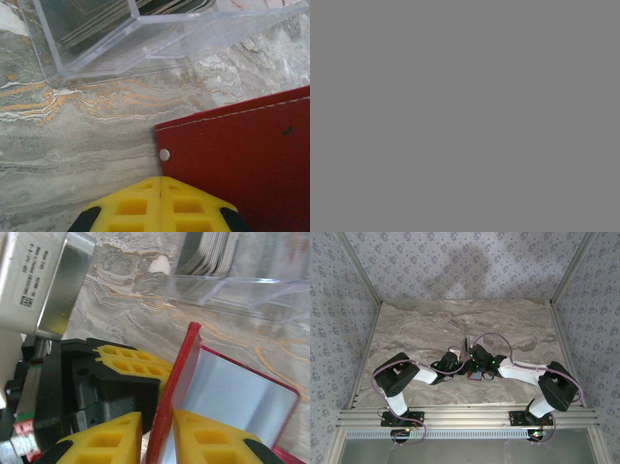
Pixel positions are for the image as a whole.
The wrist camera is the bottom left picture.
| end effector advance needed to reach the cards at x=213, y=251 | 0.043 m. |
